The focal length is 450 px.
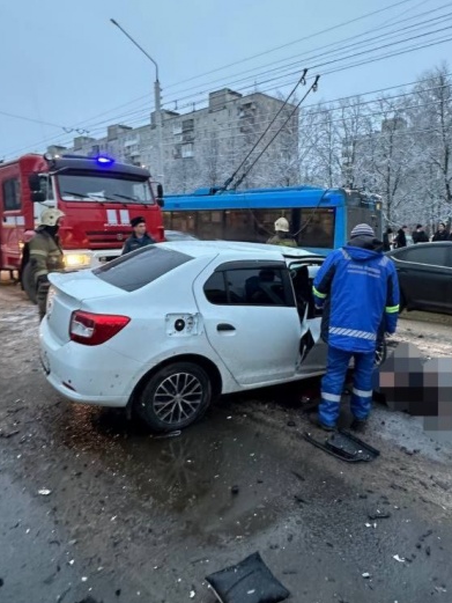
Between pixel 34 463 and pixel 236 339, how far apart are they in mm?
1758

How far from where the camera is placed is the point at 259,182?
3179 cm

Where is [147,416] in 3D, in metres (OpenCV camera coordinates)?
(-0.60, 0.89, 3.66)

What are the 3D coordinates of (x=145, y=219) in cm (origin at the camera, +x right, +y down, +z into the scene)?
(-160, -169, 917)

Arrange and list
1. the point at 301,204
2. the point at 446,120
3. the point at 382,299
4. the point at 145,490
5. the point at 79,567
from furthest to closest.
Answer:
1. the point at 446,120
2. the point at 301,204
3. the point at 382,299
4. the point at 145,490
5. the point at 79,567

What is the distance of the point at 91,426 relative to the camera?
3998 millimetres

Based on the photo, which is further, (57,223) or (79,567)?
(57,223)

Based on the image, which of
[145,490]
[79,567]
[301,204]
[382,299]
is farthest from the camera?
[301,204]

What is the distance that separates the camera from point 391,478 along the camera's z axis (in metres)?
3.15

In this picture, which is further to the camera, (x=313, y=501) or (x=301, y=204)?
(x=301, y=204)

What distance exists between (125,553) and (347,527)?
128 centimetres

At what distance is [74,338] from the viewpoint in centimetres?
353

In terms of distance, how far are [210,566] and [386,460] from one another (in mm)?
1617

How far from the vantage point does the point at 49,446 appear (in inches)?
148

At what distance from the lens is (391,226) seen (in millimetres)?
26082

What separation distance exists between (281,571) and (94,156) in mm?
8121

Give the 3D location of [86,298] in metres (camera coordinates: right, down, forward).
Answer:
(-1.05, -0.04, 3.55)

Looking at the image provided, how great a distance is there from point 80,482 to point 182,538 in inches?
37.6

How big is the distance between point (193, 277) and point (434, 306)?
5434mm

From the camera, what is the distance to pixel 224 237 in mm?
14908

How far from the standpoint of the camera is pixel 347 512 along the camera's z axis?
2822 mm

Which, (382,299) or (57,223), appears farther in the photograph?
(57,223)

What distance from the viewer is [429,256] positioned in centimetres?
757
